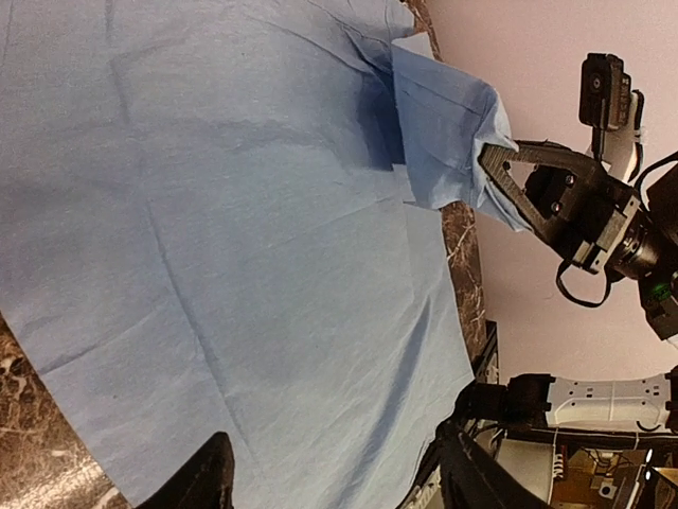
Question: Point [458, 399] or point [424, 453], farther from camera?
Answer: Point [458, 399].

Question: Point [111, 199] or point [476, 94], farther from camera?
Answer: Point [476, 94].

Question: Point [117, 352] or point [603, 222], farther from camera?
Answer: Point [603, 222].

